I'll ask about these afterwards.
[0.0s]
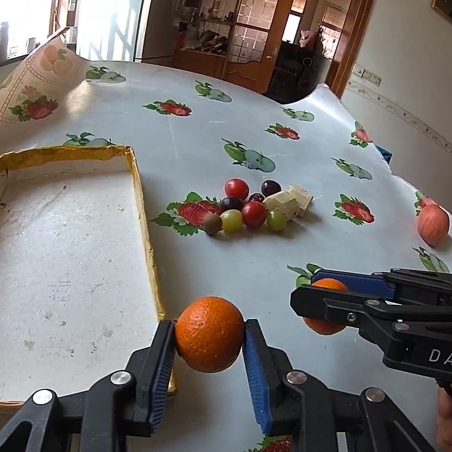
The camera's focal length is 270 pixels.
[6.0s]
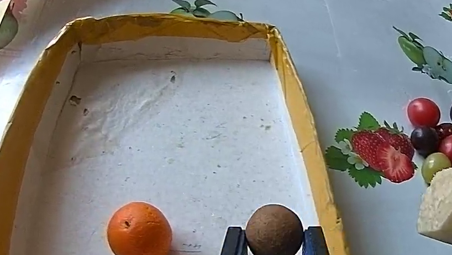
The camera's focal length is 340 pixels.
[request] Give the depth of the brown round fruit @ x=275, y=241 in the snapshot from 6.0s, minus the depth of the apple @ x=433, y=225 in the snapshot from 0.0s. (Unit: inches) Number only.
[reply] -8.2
